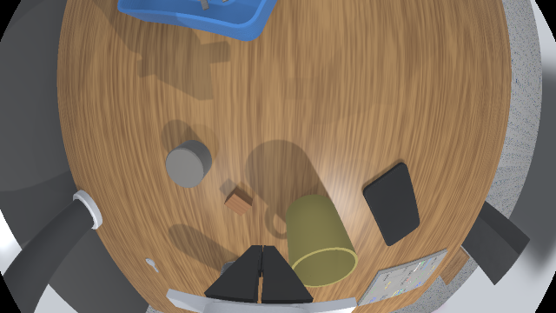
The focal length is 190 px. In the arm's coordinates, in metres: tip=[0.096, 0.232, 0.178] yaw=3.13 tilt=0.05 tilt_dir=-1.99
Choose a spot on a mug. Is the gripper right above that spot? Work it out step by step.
Mug: pixel (315, 236)
Where the gripper would land: (268, 175)
Offset right in the image ≈ 0.045 m
Offset up in the image ≈ -0.028 m
Image right, in the arm's axes = (cos(yaw), sin(yaw)) = (cos(3.13), sin(3.13)) = (-1.000, 0.012)
Image up, in the arm's axes = (-sin(yaw), cos(yaw)) = (-0.012, -1.000)
Move = offset right * image right + offset up * image up = 0.045 * (-1.000, 0.012) + (-0.028) * (-0.012, -1.000) = (-0.045, 0.029) m
New position = tip + move = (0.096, 0.232) + (-0.045, 0.029) = (0.051, 0.261) m
Distance to move = sqrt((-0.045)^2 + 0.029^2) = 0.054 m
Lined up (within 0.02 m)? 0.054 >= 0.02, so no
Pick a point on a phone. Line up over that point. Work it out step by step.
Phone: pixel (393, 203)
Where the gripper would land: (268, 175)
Offset right in the image ≈ 0.179 m
Offset up in the image ≈ -0.047 m
Image right, in the arm's axes = (cos(yaw), sin(yaw)) = (cos(3.13), sin(3.13)) = (-1.000, 0.012)
Image up, in the arm's axes = (-sin(yaw), cos(yaw)) = (-0.012, -1.000)
Move = offset right * image right + offset up * image up = 0.179 * (-1.000, 0.012) + (-0.047) * (-0.012, -1.000) = (-0.178, 0.049) m
New position = tip + move = (0.096, 0.232) + (-0.178, 0.049) = (-0.082, 0.281) m
Distance to move = sqrt((-0.178)^2 + 0.049^2) = 0.185 m
Already lined up (within 0.02 m)? 0.185 >= 0.02, so no
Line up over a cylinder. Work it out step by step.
Cylinder: pixel (188, 163)
Where the gripper would land: (268, 175)
Offset right in the image ≈ -0.082 m
Offset up in the image ≈ 0.028 m
Image right, in the arm's axes = (cos(yaw), sin(yaw)) = (cos(3.13), sin(3.13)) = (-1.000, 0.012)
Image up, in the arm's axes = (-sin(yaw), cos(yaw)) = (-0.012, -1.000)
Move = offset right * image right + offset up * image up = -0.082 * (-1.000, 0.012) + 0.028 * (-0.012, -1.000) = (0.082, -0.029) m
New position = tip + move = (0.096, 0.232) + (0.082, -0.029) = (0.178, 0.203) m
Distance to move = sqrt(0.082^2 + (-0.029)^2) = 0.087 m
Already lined up (within 0.02 m)? 0.087 >= 0.02, so no
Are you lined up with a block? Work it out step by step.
Block: pixel (238, 202)
Where the gripper would land: (268, 175)
Offset right in the image ≈ -0.036 m
Offset up in the image ≈ -0.026 m
Image right, in the arm's axes = (cos(yaw), sin(yaw)) = (cos(3.13), sin(3.13)) = (-1.000, 0.012)
Image up, in the arm's axes = (-sin(yaw), cos(yaw)) = (-0.012, -1.000)
Move = offset right * image right + offset up * image up = -0.036 * (-1.000, 0.012) + (-0.026) * (-0.012, -1.000) = (0.036, 0.026) m
New position = tip + move = (0.096, 0.232) + (0.036, 0.026) = (0.132, 0.258) m
Distance to move = sqrt(0.036^2 + 0.026^2) = 0.044 m
Lined up (within 0.02 m)? 0.044 >= 0.02, so no
